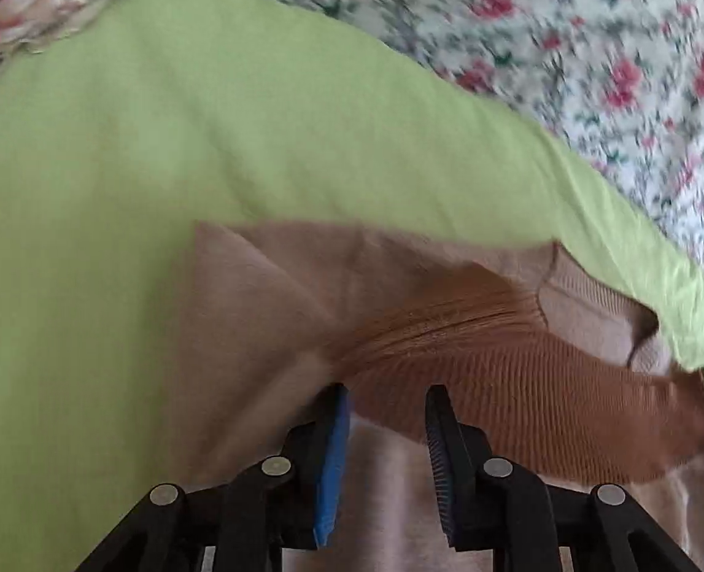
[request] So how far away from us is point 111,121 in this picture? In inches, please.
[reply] ~5.9in.
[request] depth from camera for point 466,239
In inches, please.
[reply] ~8.1in.
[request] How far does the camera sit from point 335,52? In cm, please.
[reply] ~21.2cm.
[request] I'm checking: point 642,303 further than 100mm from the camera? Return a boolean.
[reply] True
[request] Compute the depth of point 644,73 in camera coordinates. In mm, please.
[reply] ~201mm.
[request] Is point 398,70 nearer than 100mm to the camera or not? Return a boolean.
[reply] False
